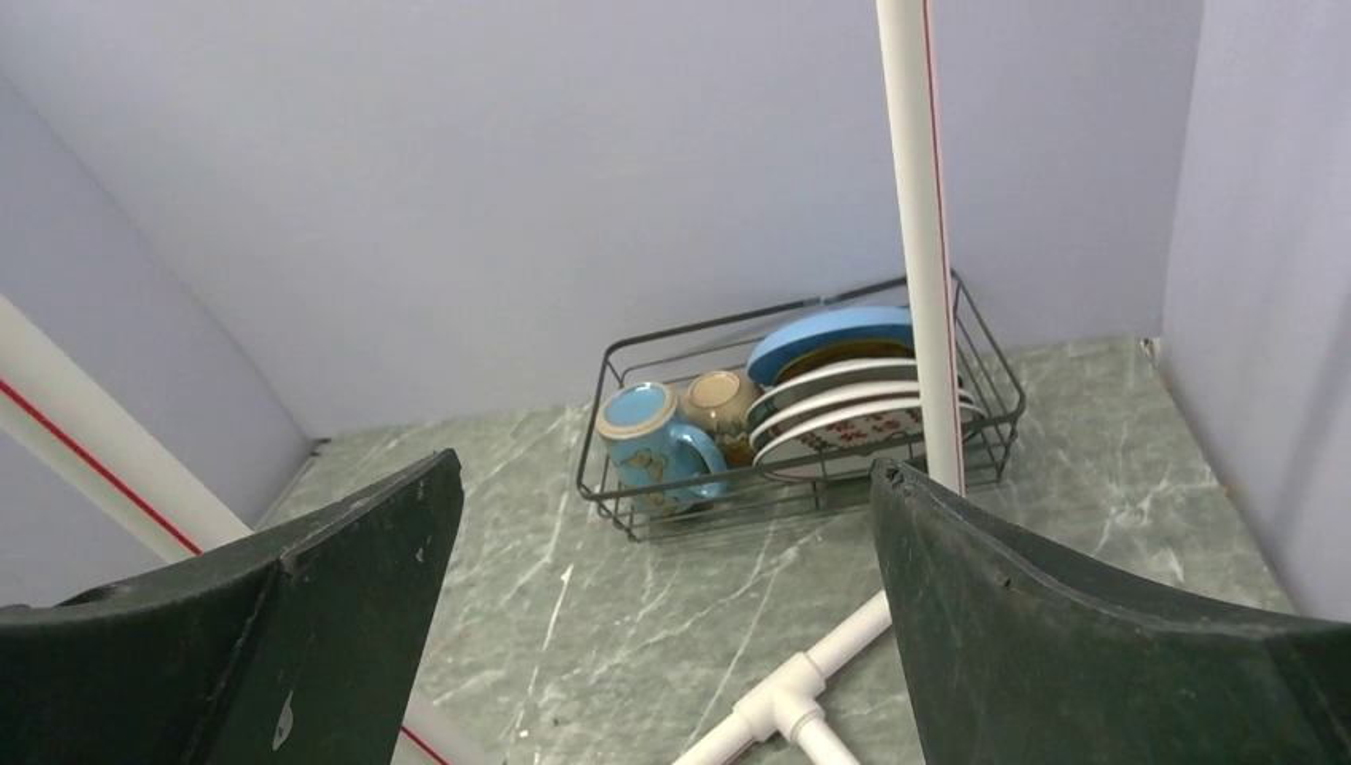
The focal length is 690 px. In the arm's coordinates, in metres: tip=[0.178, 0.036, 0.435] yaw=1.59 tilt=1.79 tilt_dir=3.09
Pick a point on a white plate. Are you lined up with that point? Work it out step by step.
White plate: at (865, 423)
Spot straight below the gripper: below the picture
Error right in the picture: about 0.063 m
Error up in the picture: about 0.310 m
Picture right, in the arm's axes = (cos(yaw), sin(yaw)) = (cos(1.59), sin(1.59)) = (-0.019, 1.000)
Picture up, in the arm's axes = (-sin(yaw), cos(yaw)) = (-1.000, -0.019)
Move = error right * picture right + error up * picture up = 0.063 * (-0.019, 1.000) + 0.310 * (-1.000, -0.019) = (-0.311, 0.057) m
Goal = tip + move = (0.178, 0.036) + (-0.311, 0.057) = (-0.133, 0.093) m
Distance to move = sqrt((-0.311)^2 + 0.057^2) = 0.316 m
Lined up (within 0.02 m)? 0.316 >= 0.02, so no
